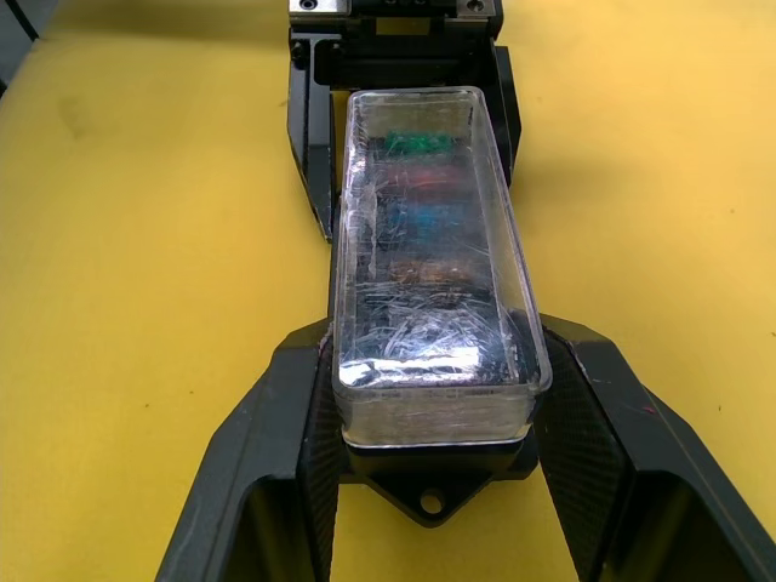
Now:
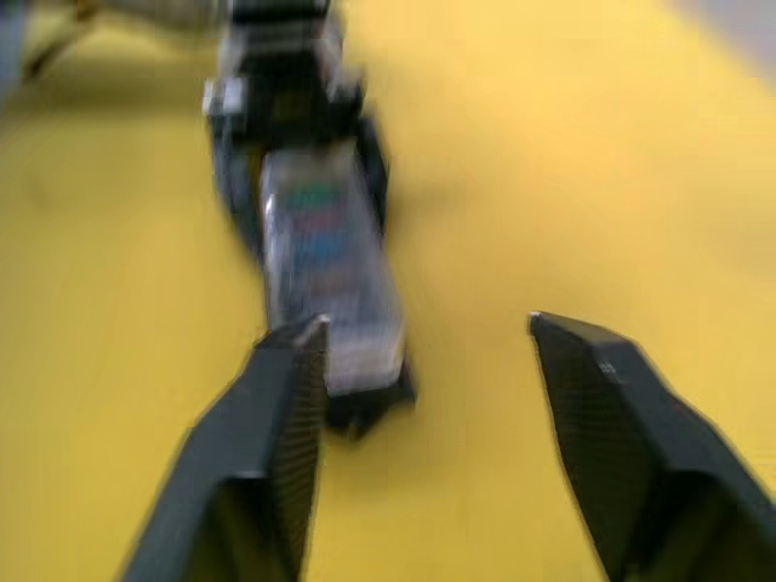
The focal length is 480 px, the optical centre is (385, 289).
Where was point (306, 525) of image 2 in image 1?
on the gripper
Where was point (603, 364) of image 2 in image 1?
on the gripper
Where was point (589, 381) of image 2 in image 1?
on the gripper
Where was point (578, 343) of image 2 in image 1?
on the gripper
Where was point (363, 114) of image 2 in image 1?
[496, 51]
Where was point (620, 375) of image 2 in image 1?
on the gripper
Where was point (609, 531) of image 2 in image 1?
on the gripper
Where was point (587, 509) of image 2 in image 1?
on the gripper
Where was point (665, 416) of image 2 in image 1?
on the gripper
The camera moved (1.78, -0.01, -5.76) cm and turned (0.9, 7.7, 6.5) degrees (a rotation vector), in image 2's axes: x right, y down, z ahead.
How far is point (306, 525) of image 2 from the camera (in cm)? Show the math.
Match in image 1: it moves with the camera, so can't triangulate
Depth by eye ≈ 7.2 cm
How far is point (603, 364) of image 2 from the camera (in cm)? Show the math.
Match in image 1: it moves with the camera, so can't triangulate
Depth by eye ≈ 6.9 cm
